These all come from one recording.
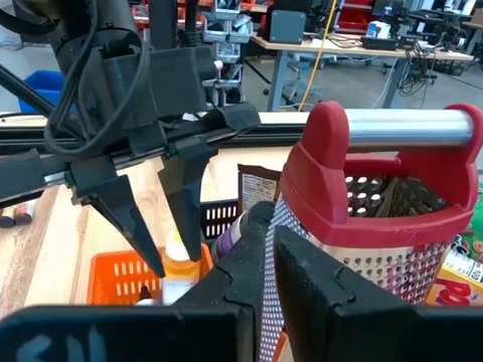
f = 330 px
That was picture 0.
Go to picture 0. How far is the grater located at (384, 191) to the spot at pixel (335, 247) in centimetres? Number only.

11

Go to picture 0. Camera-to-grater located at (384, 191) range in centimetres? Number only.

27

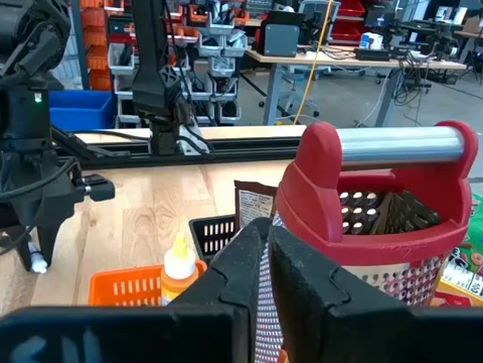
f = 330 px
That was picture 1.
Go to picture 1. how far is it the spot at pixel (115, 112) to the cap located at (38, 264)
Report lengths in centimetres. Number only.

190

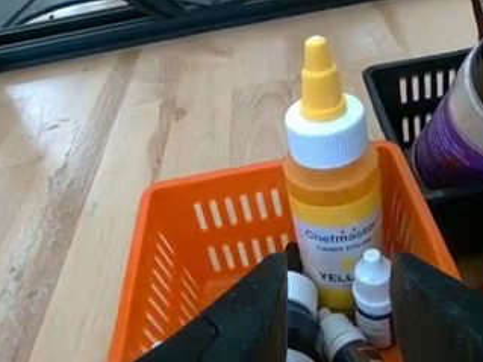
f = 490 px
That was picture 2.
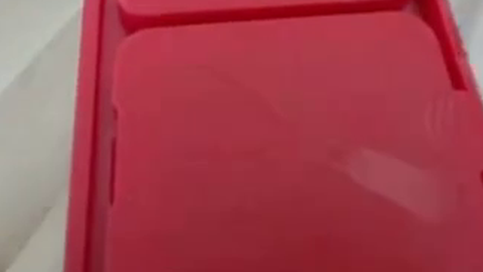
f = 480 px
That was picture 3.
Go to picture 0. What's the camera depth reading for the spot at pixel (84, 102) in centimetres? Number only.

18

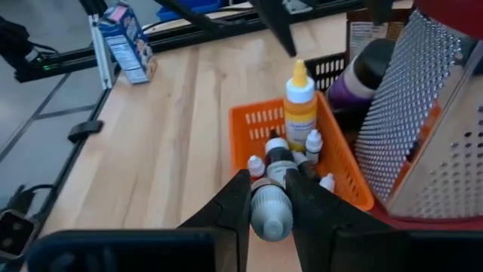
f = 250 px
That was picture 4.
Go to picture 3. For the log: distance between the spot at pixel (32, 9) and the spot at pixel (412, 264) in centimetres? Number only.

19

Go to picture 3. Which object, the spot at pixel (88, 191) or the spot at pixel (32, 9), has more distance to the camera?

spot at pixel (32, 9)

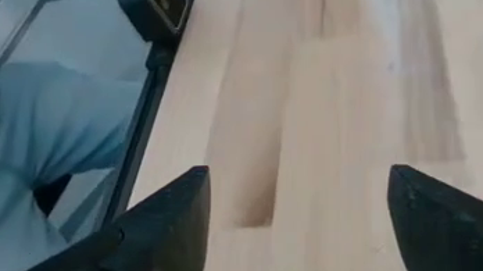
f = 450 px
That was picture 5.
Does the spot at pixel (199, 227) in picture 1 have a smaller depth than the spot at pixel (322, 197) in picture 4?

no

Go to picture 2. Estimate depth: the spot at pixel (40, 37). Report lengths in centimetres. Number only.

54

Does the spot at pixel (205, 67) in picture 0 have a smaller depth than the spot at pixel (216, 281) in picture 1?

no

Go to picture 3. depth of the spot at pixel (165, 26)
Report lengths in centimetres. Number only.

6

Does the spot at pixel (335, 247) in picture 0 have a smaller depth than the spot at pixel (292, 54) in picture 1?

yes

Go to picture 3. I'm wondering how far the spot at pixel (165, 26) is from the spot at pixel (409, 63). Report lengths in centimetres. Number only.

3

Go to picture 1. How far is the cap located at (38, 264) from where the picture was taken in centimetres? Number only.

36

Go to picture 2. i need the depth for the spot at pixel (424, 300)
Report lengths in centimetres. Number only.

8

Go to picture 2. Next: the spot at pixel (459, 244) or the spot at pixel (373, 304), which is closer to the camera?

spot at pixel (373, 304)

